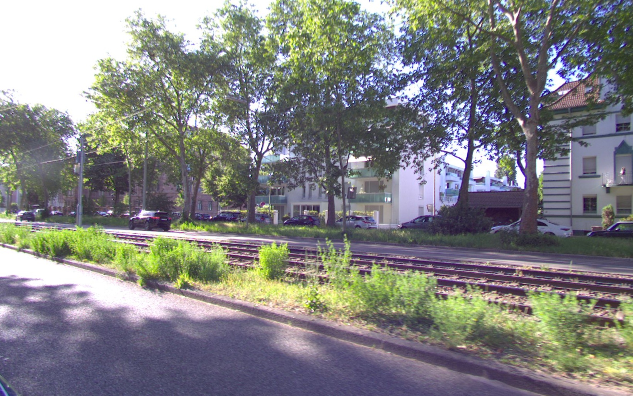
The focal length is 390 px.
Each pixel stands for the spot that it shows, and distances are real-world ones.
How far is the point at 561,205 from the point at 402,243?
22.1m

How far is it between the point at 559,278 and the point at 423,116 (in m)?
21.2

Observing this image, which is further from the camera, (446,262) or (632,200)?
(632,200)

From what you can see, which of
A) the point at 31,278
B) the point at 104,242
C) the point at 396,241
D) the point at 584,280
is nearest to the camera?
the point at 31,278

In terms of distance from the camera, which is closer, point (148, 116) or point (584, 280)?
point (584, 280)

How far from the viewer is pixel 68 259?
33.3ft

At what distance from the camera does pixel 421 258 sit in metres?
12.7

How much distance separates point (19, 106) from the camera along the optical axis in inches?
2358

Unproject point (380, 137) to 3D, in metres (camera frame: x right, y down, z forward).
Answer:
(4.10, -3.75, 24.86)

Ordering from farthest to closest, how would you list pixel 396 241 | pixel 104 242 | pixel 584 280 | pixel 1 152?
pixel 1 152
pixel 396 241
pixel 104 242
pixel 584 280

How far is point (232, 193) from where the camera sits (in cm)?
5895

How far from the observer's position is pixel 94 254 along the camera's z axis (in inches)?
384

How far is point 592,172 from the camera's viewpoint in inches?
1311

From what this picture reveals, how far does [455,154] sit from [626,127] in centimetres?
2440

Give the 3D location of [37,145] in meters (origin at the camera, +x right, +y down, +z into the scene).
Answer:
(-39.88, -7.29, 54.39)

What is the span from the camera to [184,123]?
1471 inches

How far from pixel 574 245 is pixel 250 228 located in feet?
70.9

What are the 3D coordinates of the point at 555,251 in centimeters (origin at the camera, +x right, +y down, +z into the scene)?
(993, 217, 1621)

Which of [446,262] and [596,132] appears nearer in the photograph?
[446,262]

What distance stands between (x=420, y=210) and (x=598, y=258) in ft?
115

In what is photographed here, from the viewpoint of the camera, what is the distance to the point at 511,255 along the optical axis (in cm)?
1464

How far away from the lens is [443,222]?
23.5m

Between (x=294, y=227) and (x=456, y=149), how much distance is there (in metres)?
14.6
